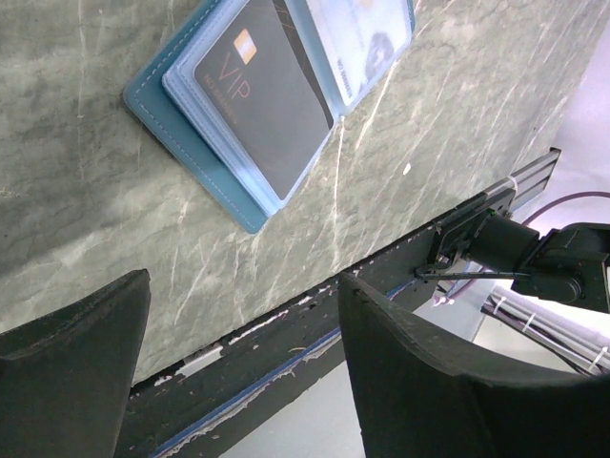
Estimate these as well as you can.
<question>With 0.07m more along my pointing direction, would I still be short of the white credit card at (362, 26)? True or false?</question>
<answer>true</answer>
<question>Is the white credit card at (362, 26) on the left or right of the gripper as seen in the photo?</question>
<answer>right</answer>
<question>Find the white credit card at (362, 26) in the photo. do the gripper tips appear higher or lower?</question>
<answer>lower</answer>
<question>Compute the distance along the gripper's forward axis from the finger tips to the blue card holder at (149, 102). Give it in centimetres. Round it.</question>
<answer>5cm</answer>
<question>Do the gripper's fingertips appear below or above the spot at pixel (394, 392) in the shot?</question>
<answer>above</answer>
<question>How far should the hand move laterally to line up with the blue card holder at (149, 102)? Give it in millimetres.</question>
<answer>left: 33mm</answer>
